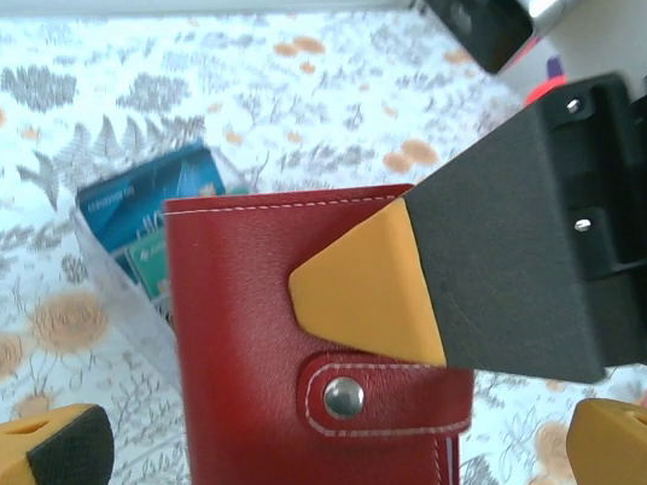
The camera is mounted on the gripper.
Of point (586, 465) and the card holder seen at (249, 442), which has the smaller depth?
point (586, 465)
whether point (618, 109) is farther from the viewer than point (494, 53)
no
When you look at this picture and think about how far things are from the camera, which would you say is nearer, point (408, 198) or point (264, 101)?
point (408, 198)
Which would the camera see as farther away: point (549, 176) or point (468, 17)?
point (468, 17)
